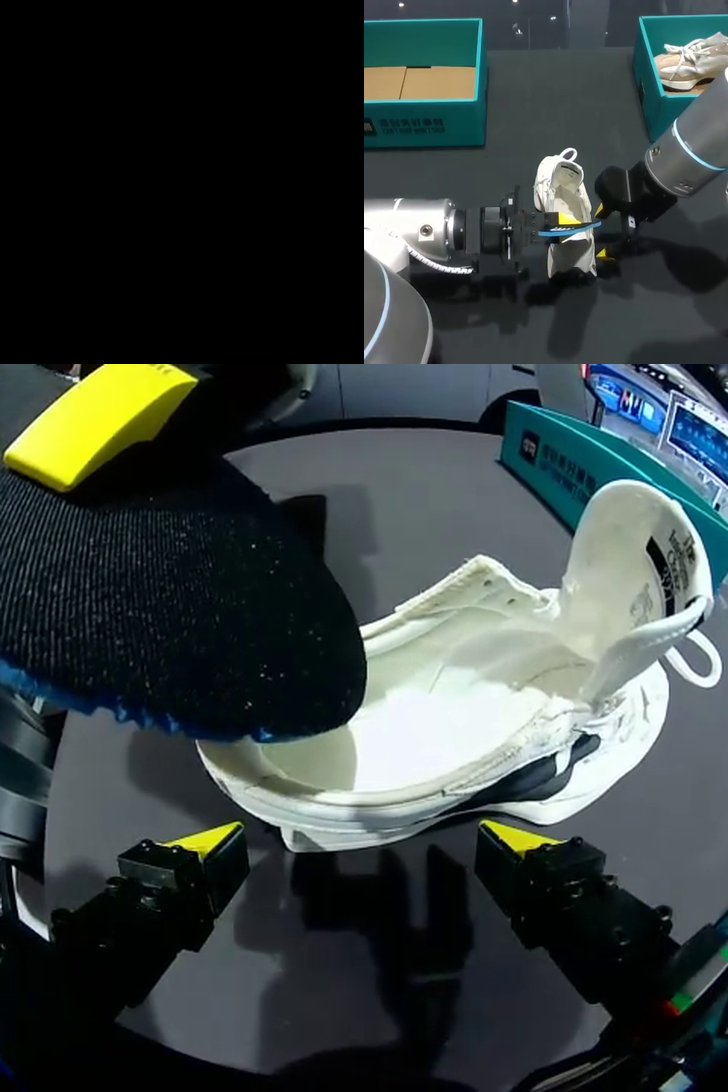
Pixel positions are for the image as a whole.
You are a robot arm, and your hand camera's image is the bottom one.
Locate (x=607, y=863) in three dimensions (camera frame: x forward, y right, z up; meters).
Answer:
(0.156, 0.163, -0.094)

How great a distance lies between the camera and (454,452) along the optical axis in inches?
16.98

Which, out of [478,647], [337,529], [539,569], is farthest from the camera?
[337,529]

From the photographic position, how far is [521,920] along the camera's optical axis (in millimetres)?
71

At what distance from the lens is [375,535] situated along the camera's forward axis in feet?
0.987

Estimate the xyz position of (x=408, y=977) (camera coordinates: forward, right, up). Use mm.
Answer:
(143, 26, -145)

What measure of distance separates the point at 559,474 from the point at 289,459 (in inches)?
19.35

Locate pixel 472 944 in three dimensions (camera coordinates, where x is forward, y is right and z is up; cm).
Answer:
(14.9, 6.3, -12.6)

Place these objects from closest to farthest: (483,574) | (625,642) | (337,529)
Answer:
(625,642) → (483,574) → (337,529)

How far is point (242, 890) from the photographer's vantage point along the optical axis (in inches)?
6.69

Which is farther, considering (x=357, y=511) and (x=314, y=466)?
(x=314, y=466)

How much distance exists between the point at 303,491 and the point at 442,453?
0.295 meters

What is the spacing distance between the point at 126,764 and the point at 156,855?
0.648 ft

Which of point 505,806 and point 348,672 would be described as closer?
point 348,672

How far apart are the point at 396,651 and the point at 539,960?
0.660ft

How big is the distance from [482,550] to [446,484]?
185mm

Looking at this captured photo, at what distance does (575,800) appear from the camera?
15.5 cm

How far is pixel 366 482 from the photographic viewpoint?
0.366 m

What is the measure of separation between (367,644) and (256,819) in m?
0.129

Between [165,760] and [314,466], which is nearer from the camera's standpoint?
[165,760]

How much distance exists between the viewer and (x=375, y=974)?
145mm

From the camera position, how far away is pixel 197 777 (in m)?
0.202

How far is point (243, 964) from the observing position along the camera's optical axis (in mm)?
149
